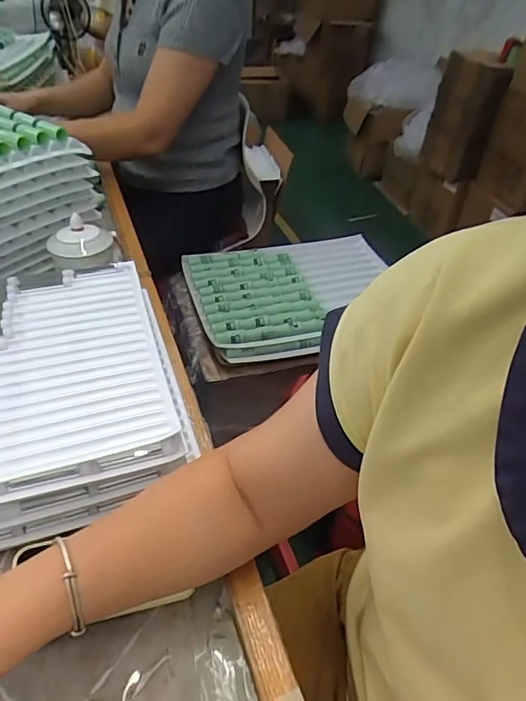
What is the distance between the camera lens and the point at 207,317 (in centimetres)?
95.9

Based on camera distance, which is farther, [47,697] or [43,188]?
[43,188]

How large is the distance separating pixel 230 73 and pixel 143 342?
2.483 feet

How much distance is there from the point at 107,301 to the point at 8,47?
109.8cm

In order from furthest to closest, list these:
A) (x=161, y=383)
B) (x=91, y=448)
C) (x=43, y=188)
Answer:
1. (x=43, y=188)
2. (x=161, y=383)
3. (x=91, y=448)

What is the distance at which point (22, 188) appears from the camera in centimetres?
65.6

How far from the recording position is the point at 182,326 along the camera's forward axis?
1.063 meters

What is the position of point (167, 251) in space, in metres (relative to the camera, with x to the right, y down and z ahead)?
(-0.239, -0.249, 1.248)

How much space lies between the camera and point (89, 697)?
370 mm

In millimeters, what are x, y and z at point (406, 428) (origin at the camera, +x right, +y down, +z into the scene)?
(71, 38, 244)

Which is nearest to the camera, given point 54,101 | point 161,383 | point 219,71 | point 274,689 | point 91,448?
point 274,689

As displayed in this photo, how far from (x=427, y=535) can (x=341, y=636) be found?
0.887 feet

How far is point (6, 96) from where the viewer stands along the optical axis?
1116 mm

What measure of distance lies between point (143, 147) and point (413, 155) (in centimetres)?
174.2

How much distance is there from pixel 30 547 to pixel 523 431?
0.420m

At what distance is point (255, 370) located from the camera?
0.955 m

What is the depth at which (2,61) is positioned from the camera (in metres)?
1.230

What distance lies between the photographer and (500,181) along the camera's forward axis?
1875 millimetres

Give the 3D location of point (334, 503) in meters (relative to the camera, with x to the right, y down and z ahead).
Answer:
(0.053, 0.113, 0.366)

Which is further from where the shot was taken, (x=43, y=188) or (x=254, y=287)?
(x=254, y=287)

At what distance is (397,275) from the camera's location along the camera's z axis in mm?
268

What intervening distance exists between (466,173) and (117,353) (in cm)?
196.0

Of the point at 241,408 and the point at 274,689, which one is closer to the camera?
the point at 274,689
